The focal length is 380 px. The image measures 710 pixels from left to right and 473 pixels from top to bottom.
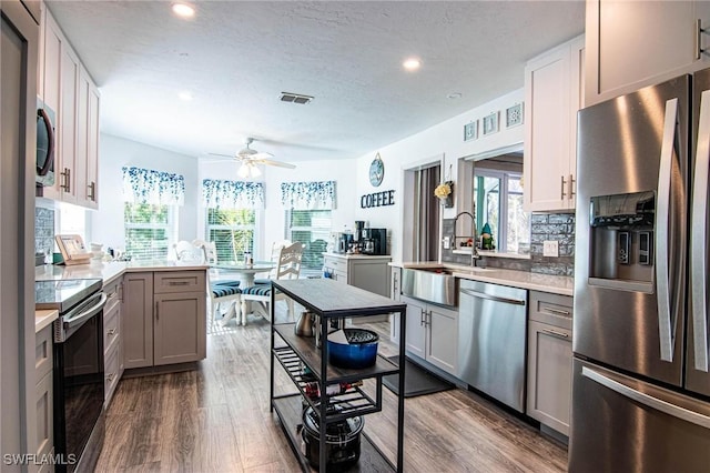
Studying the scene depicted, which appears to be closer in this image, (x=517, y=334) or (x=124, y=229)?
(x=517, y=334)

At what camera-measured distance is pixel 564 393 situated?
2127 mm

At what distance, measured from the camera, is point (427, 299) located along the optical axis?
3248mm

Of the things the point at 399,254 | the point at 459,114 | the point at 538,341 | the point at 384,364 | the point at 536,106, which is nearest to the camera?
the point at 384,364

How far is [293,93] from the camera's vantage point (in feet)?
11.1

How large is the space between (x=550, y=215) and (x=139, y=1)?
2985mm

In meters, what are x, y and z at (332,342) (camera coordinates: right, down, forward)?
(-0.11, 0.51, 1.81)

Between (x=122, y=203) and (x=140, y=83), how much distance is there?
8.90 ft

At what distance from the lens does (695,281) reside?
1.21 metres

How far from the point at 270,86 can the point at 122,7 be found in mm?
1237

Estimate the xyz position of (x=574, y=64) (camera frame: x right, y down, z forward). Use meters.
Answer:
(1.39, -1.09, 2.40)

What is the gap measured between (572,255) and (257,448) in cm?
237

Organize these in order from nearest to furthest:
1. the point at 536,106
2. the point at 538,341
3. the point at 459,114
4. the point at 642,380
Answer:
the point at 642,380 → the point at 538,341 → the point at 536,106 → the point at 459,114

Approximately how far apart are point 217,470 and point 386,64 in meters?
2.76

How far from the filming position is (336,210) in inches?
254

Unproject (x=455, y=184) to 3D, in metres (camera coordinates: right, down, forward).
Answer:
(1.03, -0.53, 3.88)

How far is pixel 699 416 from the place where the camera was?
3.94ft

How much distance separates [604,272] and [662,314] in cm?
31

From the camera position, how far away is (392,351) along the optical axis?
3.83m

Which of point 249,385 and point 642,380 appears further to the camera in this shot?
point 249,385

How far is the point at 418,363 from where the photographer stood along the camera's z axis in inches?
138

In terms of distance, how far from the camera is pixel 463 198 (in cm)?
385

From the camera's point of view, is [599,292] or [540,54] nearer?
[599,292]
